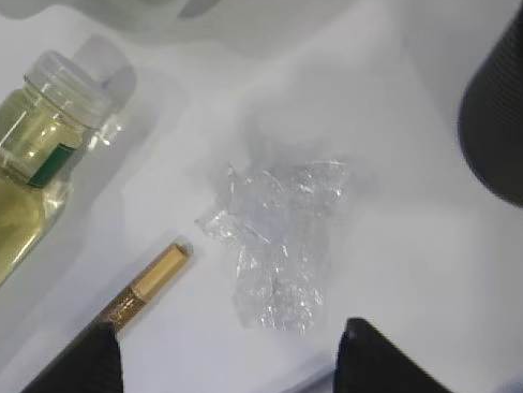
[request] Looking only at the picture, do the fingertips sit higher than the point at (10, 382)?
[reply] Yes.
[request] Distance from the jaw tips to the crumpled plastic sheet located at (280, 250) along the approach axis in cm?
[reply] 13.8 cm.
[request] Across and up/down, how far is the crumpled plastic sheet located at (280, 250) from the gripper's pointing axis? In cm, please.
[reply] 3.1 cm right; 5.0 cm down.
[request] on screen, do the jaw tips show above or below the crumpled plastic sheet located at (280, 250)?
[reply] Below.
